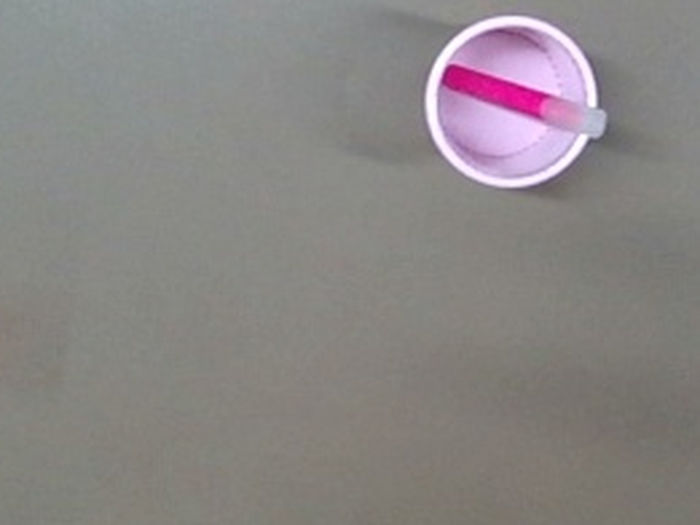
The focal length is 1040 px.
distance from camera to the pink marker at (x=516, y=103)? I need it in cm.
In camera coordinates, the pink marker at (x=516, y=103) has a depth of 57.4 centimeters.
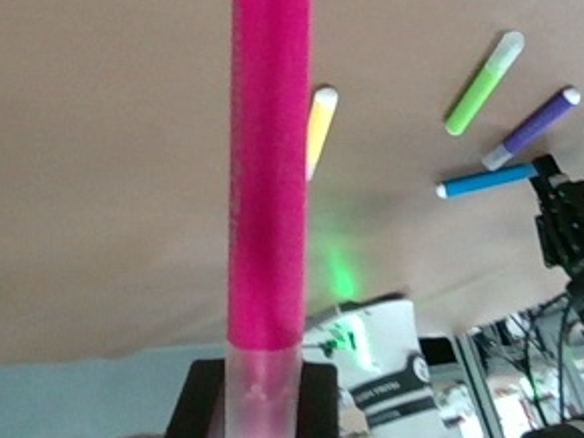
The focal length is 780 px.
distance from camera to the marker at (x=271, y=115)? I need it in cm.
In camera coordinates, the marker at (x=271, y=115) has a depth of 13.2 centimeters.
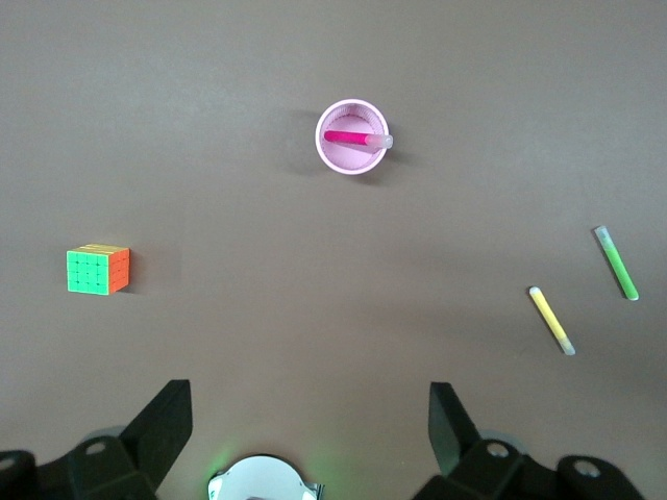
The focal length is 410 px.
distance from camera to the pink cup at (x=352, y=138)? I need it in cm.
In camera coordinates, the pink cup at (x=352, y=138) has a depth of 52.2 centimeters.
